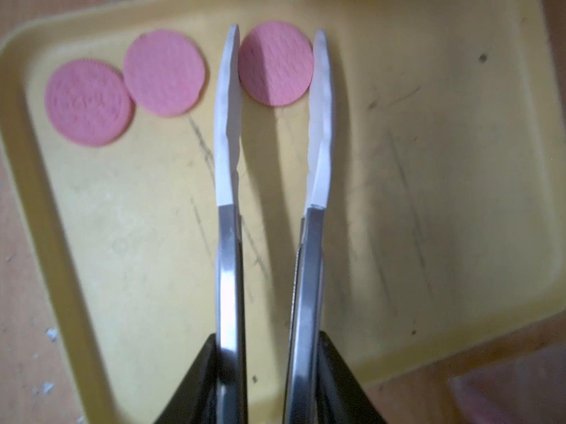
L/R offset to the yellow tray seen at (456, 245) = 12.2 centimetres right
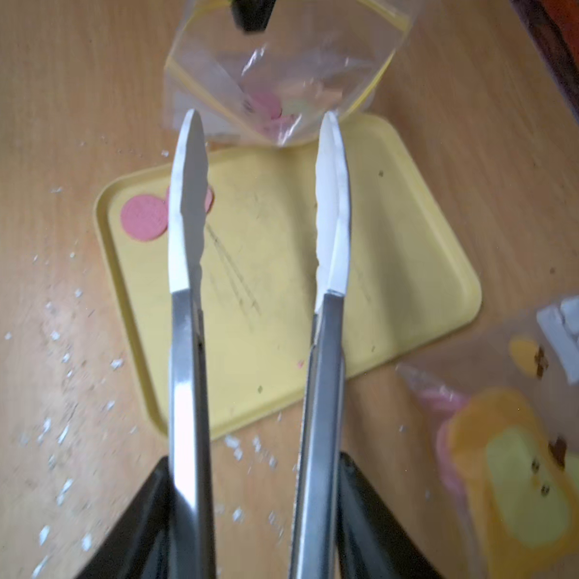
L/R offset to the yellow tray seen at (415, 290) = 15.4 centimetres right
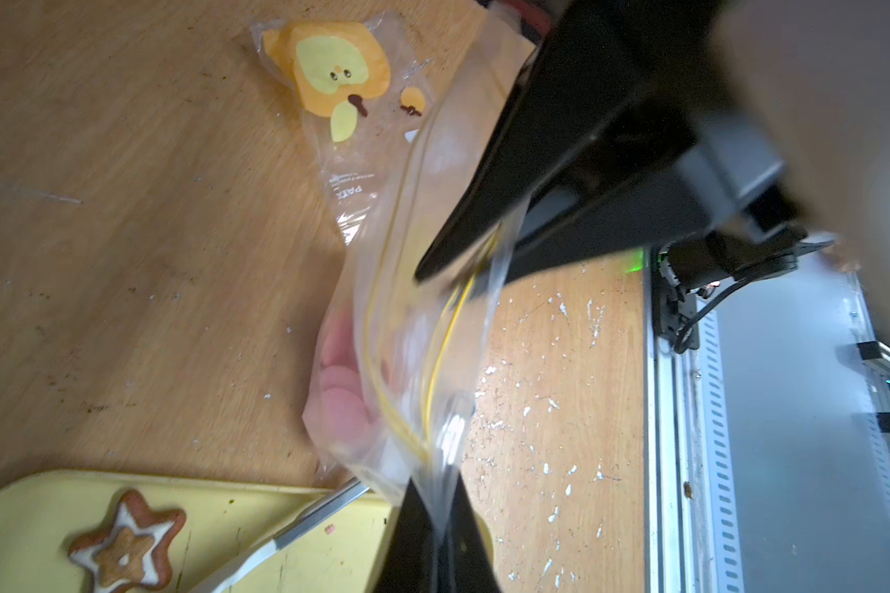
L/R offset to the brown star-shaped cookie seen at (124, 553) = 16.8 centimetres left
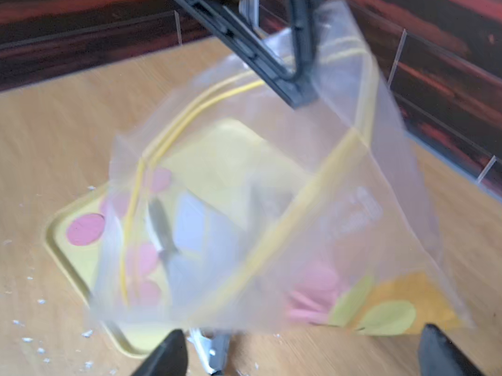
L/R offset to the scratched matt plastic yellow tray seen at (75, 256) = 26.1 centimetres left
